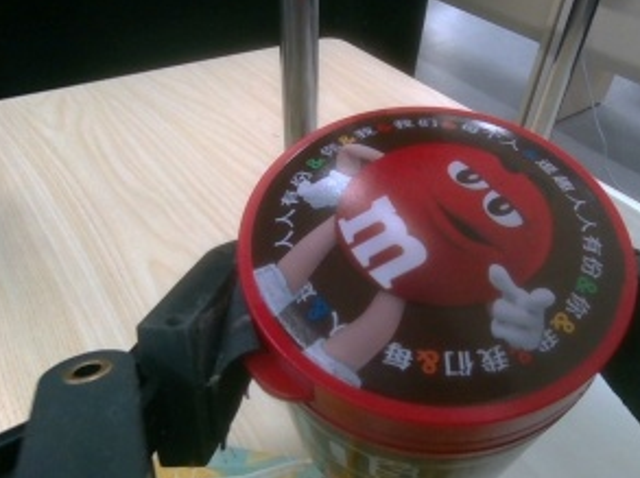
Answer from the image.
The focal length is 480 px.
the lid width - 64mm
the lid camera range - 75mm
